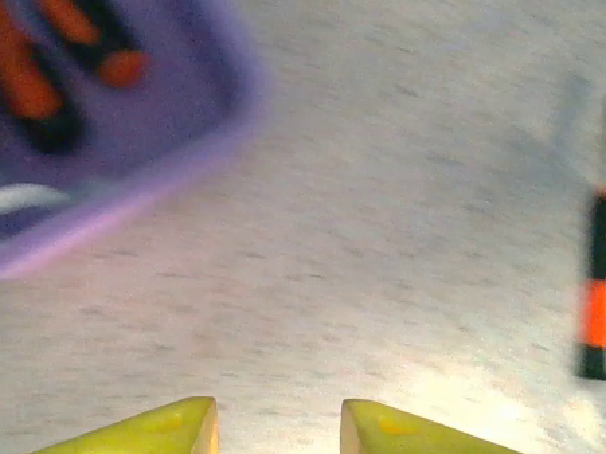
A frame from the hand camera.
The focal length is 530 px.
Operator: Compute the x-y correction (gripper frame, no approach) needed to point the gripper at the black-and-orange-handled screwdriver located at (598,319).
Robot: Move 157mm right and 80mm down.
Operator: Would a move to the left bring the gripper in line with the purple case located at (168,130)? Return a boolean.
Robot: true
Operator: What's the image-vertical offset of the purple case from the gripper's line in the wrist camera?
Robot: 3mm up relative to the gripper axis.
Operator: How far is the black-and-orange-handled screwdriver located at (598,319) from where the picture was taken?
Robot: Around 255mm.
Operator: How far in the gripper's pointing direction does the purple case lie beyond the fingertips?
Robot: 178mm or so.
